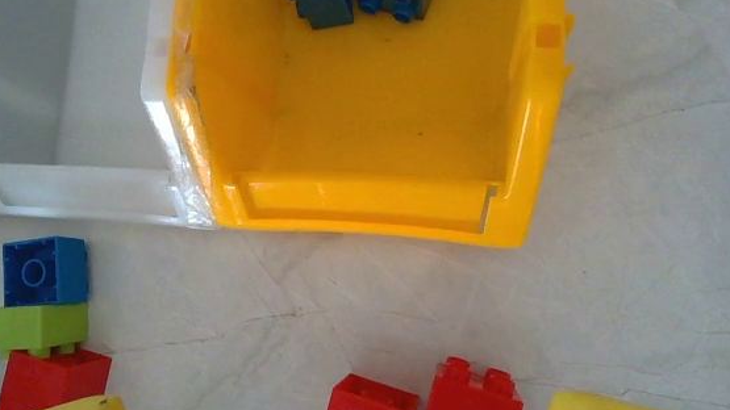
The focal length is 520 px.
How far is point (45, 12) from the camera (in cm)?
25.7
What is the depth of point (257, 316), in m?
0.24
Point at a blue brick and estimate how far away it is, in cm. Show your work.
Pixel: (45, 270)
Opposite edges: (4, 273), (86, 268)
Span in the image = √((86 - 4)² + (273 - 268)²) = 82 px
Real span ≈ 3.7 cm
Depth = focal length × real span / span in the image = 520 × 3.7 / 82 = 23.5 cm
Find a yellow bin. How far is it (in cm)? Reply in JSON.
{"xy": [378, 125], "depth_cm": 22.9}
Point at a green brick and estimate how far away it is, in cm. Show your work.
Pixel: (36, 329)
Opposite edges: (36, 307), (37, 355)
Span in the image = √((37 - 36)² + (355 - 307)²) = 48 px
Real span ≈ 2.2 cm
Depth = focal length × real span / span in the image = 520 × 2.2 / 48 = 23.8 cm
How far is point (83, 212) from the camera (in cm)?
22.7
